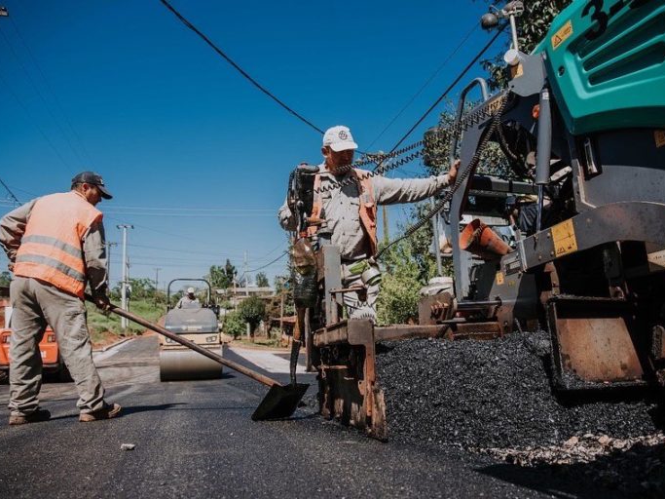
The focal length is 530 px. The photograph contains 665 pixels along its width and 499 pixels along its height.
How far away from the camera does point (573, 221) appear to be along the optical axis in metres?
2.79

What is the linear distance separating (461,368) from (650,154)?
1565 millimetres

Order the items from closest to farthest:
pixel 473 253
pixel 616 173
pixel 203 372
pixel 616 173 < pixel 473 253 < pixel 203 372

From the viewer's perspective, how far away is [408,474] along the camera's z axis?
2.21 metres

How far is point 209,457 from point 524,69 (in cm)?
290

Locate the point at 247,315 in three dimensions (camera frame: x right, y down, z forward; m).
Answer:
(-5.92, 4.59, 37.16)

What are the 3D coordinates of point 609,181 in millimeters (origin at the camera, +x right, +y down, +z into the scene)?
(1385, -338, 2641)

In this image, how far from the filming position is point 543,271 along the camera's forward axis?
3.23m

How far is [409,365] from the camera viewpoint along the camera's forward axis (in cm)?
347

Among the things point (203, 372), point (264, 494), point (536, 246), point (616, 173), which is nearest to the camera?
point (264, 494)

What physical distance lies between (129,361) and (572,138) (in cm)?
1724

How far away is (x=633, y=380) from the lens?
2697mm

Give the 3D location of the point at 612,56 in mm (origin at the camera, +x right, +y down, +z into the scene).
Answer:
(1305, -899, 2462)

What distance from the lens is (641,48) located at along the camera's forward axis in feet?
7.44

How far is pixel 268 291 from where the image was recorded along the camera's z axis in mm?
63927

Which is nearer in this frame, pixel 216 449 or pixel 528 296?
pixel 216 449

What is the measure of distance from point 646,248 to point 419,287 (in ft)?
38.6

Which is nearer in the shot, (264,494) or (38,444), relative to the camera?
(264,494)

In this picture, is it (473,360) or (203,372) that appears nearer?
(473,360)

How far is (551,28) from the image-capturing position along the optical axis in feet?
9.78

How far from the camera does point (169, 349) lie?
9394mm

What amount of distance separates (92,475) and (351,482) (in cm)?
116

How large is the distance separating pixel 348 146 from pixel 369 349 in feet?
5.24
